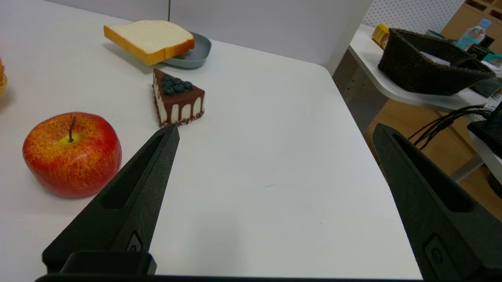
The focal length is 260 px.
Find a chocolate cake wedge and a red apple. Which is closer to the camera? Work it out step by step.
Chocolate cake wedge: pixel (177, 98), depth ≈ 34.4 cm
Red apple: pixel (71, 154), depth ≈ 21.9 cm
Depths: 21.9 < 34.4
Closer to the camera: red apple
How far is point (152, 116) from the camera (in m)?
0.37
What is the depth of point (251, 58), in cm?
58.9
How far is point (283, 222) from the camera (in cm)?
30.3
